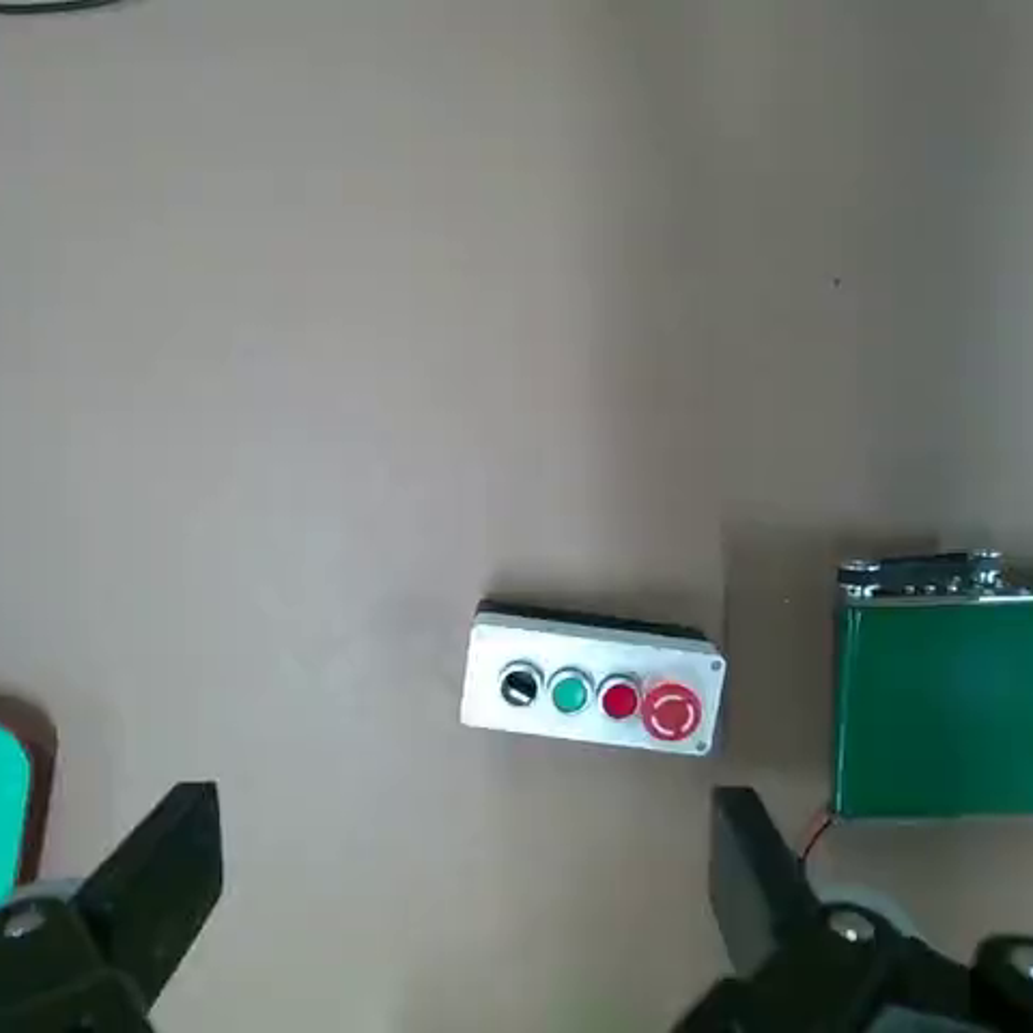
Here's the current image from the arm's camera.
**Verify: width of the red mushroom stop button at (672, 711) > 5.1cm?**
No.

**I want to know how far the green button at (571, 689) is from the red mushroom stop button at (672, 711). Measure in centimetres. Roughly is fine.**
approx 7cm

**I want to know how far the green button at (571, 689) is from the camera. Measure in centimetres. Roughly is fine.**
Looks like 55cm.

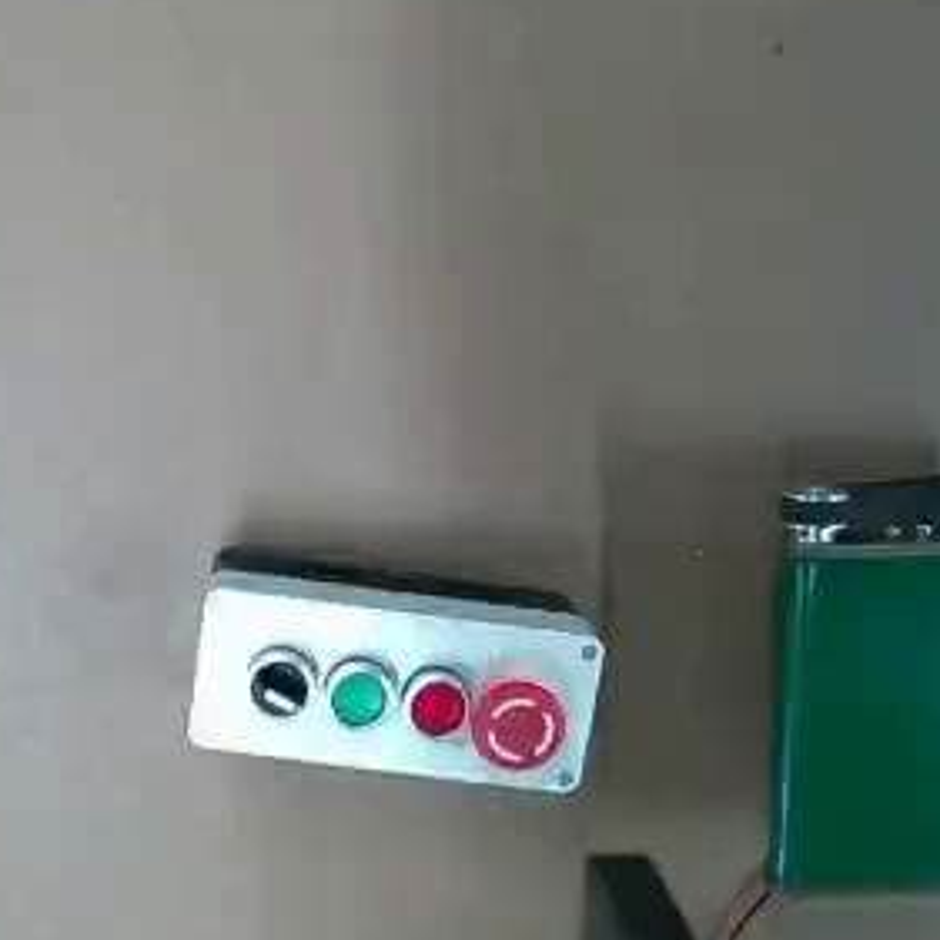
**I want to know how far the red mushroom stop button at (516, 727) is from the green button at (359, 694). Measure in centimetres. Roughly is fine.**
approx 7cm

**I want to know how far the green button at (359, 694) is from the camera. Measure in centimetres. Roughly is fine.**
Looks like 54cm.

